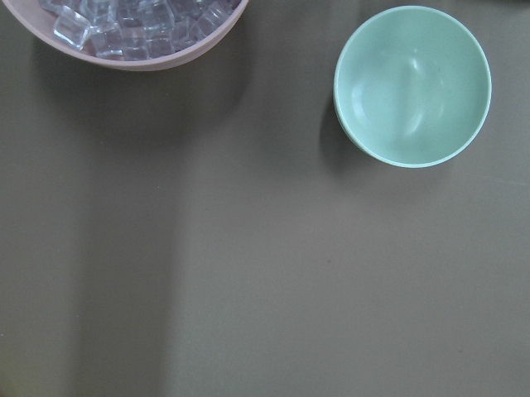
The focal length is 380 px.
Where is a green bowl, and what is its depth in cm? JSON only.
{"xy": [412, 84], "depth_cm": 36.8}
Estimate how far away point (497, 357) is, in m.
0.391
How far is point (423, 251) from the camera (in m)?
0.382
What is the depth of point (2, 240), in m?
0.352
